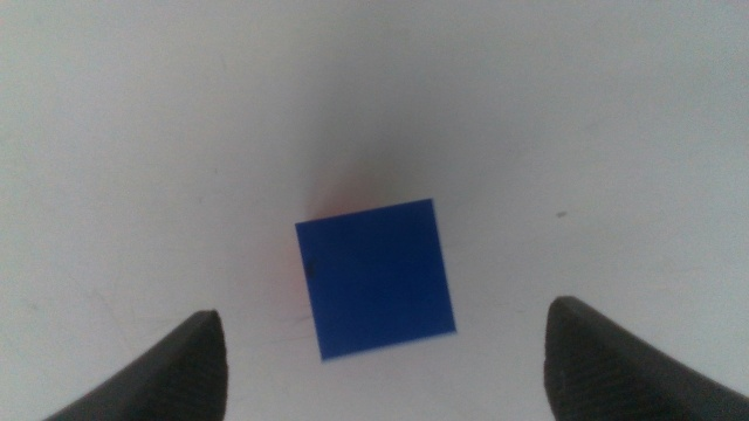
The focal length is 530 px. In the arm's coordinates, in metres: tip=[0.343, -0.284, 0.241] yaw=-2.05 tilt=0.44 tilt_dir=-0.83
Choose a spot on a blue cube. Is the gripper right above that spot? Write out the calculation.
Blue cube: pixel (370, 249)
Where the gripper would land: (351, 301)
Gap right in the picture ~ 0.009 m
Gap up in the picture ~ 0.019 m
Picture right, in the arm's axes = (cos(yaw), sin(yaw)) = (cos(-2.05), sin(-2.05)) = (-0.461, -0.887)
Picture up, in the arm's axes = (-sin(yaw), cos(yaw)) = (0.887, -0.461)
Move = gap right * picture right + gap up * picture up = 0.009 * (-0.461, -0.887) + 0.019 * (0.887, -0.461) = (0.013, -0.017) m
New position = tip + move = (0.343, -0.284) + (0.013, -0.017) = (0.356, -0.301) m
Distance to move = sqrt(0.013**2 + (-0.017)**2) = 0.021 m
Lined up (within 0.02 m)? 0.021 >= 0.02, so no
